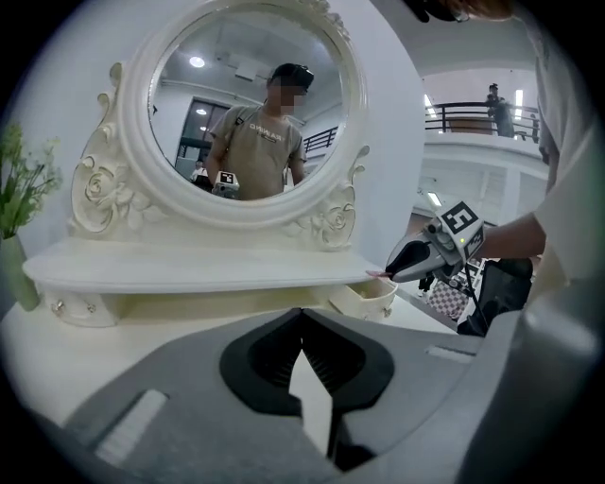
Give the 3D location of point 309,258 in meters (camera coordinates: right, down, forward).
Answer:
(0.017, 0.044, 0.331)

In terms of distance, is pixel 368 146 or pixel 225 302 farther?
pixel 368 146

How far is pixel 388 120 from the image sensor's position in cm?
38.4

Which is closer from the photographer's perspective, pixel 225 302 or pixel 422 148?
pixel 225 302

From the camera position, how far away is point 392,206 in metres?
0.562

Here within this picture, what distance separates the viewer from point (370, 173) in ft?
1.336

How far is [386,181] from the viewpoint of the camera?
0.475 metres

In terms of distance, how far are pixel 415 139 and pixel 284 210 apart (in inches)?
33.17

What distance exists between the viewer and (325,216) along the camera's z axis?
1.174ft

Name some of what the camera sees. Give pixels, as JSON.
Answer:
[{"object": "box", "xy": [371, 296]}, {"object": "oval mirror", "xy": [250, 103]}]

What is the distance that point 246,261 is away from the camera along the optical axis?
0.792 ft

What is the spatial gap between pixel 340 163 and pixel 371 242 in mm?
353

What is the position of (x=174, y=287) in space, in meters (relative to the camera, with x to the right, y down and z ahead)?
(-0.152, 0.057, 0.131)

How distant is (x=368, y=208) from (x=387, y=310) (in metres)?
0.326

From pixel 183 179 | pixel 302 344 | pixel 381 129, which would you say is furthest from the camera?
pixel 381 129

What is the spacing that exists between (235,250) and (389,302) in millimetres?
356

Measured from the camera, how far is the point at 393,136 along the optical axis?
0.428 m

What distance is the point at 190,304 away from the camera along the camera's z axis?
20.4cm
